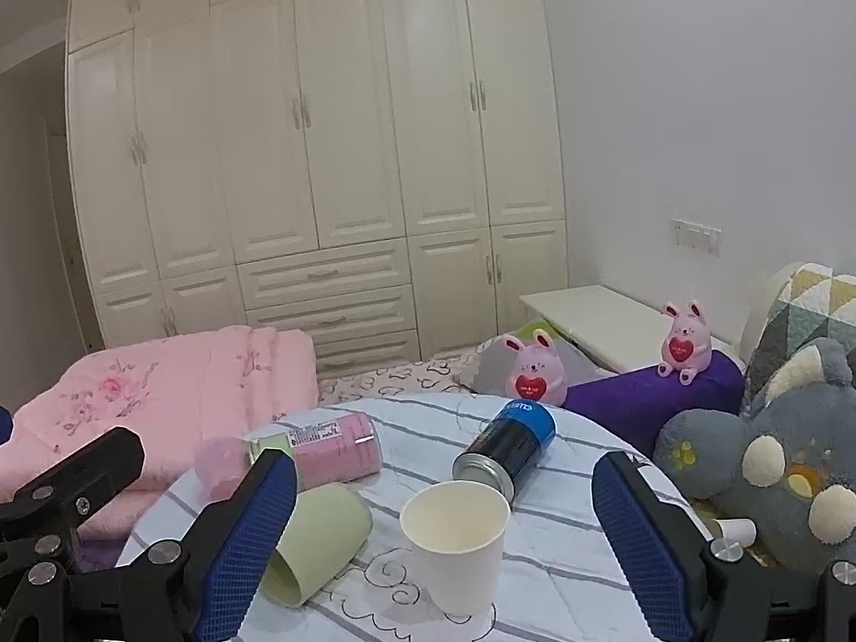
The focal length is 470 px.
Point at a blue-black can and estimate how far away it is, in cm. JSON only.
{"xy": [516, 438], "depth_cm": 43.1}
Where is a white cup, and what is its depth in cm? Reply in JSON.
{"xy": [452, 523], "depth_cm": 32.1}
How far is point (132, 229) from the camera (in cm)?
179.8
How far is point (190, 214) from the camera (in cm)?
184.6
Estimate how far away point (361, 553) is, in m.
0.38
